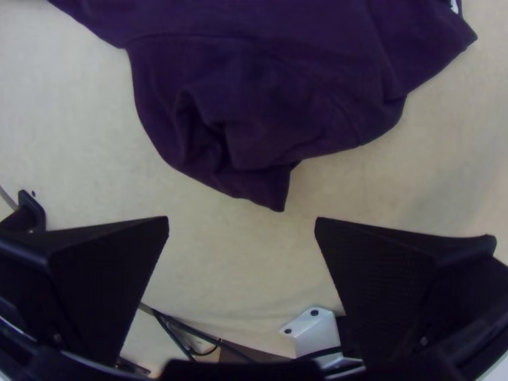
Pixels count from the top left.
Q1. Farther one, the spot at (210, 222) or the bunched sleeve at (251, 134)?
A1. The spot at (210, 222).

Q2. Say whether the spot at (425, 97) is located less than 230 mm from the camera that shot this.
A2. Yes.

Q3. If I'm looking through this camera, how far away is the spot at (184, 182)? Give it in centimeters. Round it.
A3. 16 cm.

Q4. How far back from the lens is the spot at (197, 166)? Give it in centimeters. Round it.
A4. 14 cm.

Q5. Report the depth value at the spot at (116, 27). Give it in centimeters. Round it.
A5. 11 cm.

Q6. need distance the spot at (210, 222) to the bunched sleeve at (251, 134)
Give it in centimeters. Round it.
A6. 7 cm.

